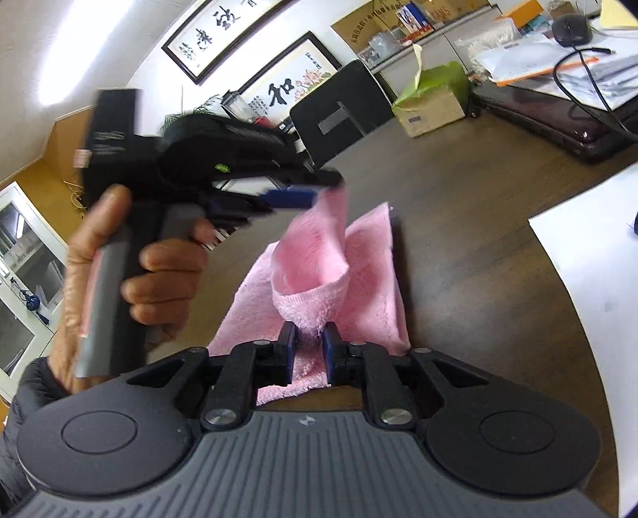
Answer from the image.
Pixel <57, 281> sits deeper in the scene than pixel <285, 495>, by 1.036 metres.
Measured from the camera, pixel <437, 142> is 0.251 metres away.
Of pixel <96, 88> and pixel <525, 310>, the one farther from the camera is pixel <96, 88>.
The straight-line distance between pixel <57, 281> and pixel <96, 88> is 1.615 metres.
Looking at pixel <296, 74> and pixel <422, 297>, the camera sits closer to pixel <422, 297>.
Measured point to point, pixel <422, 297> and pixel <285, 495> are 0.117 metres apart.
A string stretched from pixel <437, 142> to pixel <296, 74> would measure 1.908 metres.
